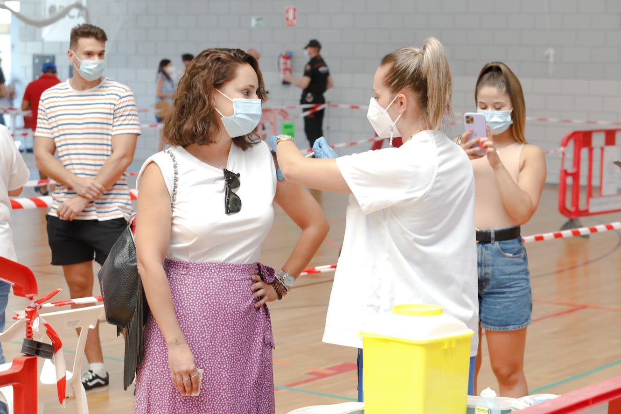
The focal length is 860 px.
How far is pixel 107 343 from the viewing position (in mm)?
4994

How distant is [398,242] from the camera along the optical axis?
2.07 m

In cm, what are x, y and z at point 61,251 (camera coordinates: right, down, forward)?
(-119, 21, 410)

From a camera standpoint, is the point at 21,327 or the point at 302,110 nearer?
the point at 21,327

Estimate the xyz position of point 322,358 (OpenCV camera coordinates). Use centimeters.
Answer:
(6, 84, 476)

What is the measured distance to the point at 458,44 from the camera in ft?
43.5

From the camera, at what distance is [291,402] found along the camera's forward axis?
400 cm

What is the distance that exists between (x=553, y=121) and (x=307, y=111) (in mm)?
3893

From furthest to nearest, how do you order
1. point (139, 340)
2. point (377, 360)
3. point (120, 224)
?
point (120, 224), point (139, 340), point (377, 360)

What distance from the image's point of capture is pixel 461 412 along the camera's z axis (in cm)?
177

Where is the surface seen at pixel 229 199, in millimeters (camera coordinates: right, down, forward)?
(-212, -18, 2255)

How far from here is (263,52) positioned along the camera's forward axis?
15176 millimetres

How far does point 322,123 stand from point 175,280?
12205 mm

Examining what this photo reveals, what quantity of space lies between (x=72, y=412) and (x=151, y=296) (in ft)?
6.51

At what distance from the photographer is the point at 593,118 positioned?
12318 mm

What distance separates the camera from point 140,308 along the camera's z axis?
7.30ft

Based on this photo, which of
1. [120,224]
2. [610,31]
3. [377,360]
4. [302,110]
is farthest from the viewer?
[302,110]

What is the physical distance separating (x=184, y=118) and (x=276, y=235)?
6.34 meters

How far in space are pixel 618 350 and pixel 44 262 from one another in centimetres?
466

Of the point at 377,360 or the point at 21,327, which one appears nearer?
the point at 377,360

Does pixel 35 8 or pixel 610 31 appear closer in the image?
pixel 610 31

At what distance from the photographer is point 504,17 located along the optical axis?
1282 centimetres

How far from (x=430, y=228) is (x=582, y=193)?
10.3 metres
